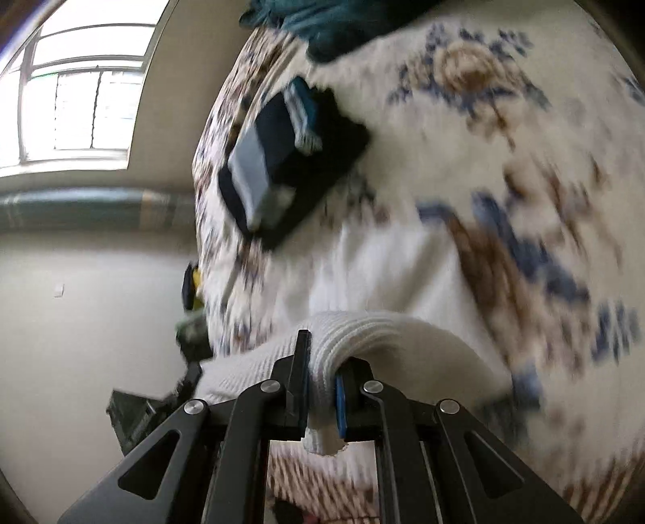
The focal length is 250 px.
Which is closest to the camera between point 272,282 and point 283,109? -> point 283,109
Pick the nearer of point 215,69 and point 525,234. -> point 525,234
What is the distance between the camera and point 281,259 (inches)? -> 20.8
Compare point 223,348 with point 355,131: which one is closer to the camera? -> point 355,131
What is the true 3D distance from point 281,259 to point 525,234 (inches)? -> 17.7
